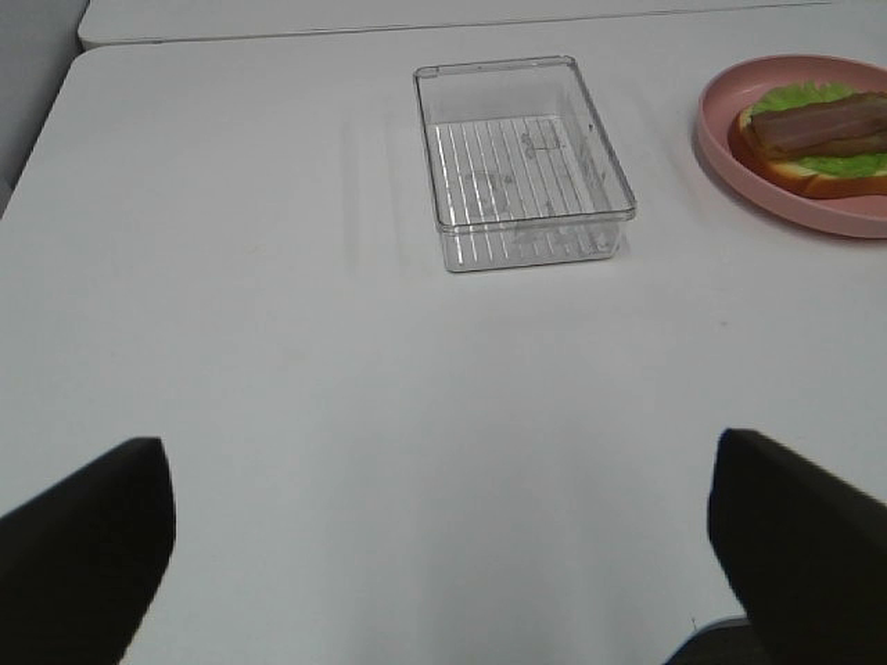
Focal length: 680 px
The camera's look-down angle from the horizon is 52 degrees.
